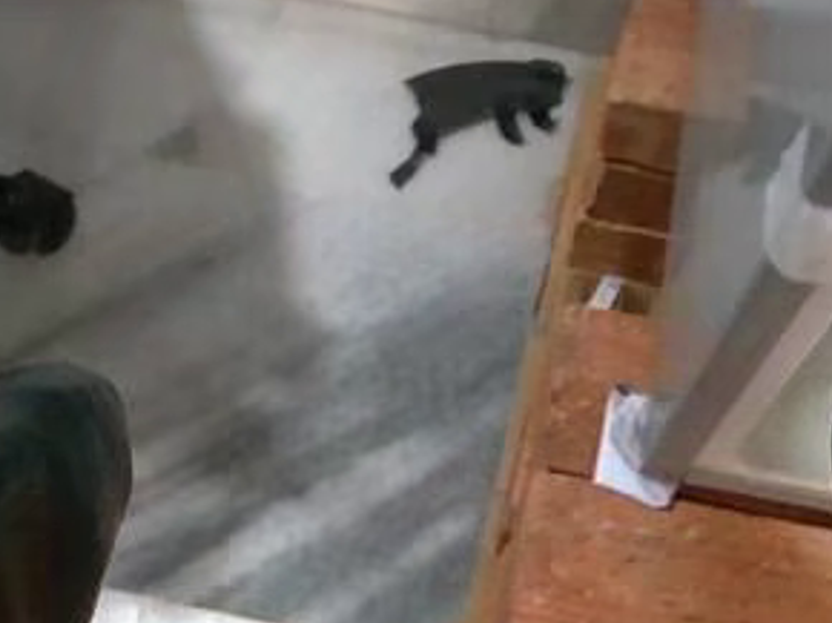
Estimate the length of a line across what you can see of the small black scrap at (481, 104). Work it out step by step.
Actual size ≈ 12.8 cm
Opposite edges: (411, 130), (567, 73)
Apparent size = √((567 - 411)² + (130 - 73)²) = 166 px
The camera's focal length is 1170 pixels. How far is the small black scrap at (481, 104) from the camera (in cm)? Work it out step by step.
Distance = focal length · actual size / apparent size = 1170 · 12.8 / 166 = 90.2 cm
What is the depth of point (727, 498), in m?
0.537
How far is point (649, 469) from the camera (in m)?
0.519
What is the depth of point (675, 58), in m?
0.656
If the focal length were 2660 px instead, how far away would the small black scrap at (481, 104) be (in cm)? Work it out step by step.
Distance = focal length · actual size / apparent size = 2660 · 12.8 / 166 = 205.1 cm
